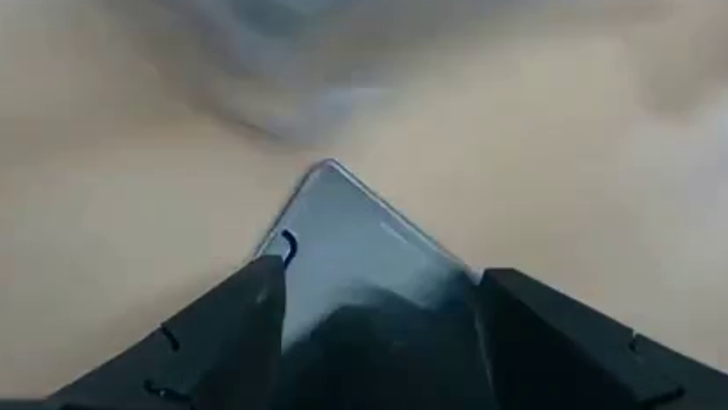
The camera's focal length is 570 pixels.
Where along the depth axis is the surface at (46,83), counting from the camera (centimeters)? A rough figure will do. The surface at (46,83) sits about 11 centimeters away.
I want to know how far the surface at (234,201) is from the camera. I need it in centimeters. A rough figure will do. It's about 13 centimeters away.
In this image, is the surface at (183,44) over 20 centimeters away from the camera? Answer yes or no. No.
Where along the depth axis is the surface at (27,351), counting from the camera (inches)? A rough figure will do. I'd say 4 inches.
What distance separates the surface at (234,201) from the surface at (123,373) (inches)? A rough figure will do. I'd say 3 inches.
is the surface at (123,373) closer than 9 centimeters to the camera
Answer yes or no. Yes.
